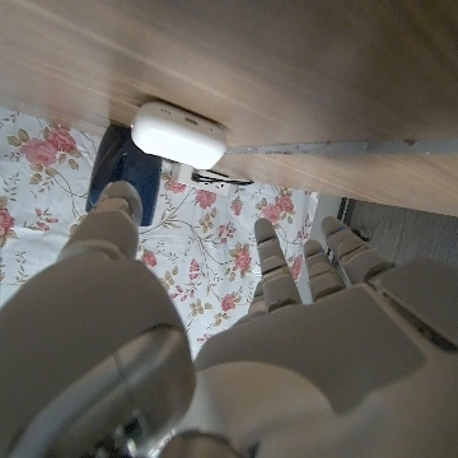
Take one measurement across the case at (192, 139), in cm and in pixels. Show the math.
Physical span: about 5.8 cm
Edge pixels: (134, 120), (226, 150)
Span in the image = sqrt((226 - 134)^2 + (150 - 120)^2) = 97 px
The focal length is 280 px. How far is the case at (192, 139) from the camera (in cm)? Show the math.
Depth = focal length * physical span / span in the image = 280 * 5.8 / 97 = 16.7 cm
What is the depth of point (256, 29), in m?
0.073
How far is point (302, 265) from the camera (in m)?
0.918
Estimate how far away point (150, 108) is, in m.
0.164
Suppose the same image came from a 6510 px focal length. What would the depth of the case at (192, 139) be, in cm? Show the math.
Depth = focal length * physical span / span in the image = 6510 * 5.8 / 97 = 389.3 cm
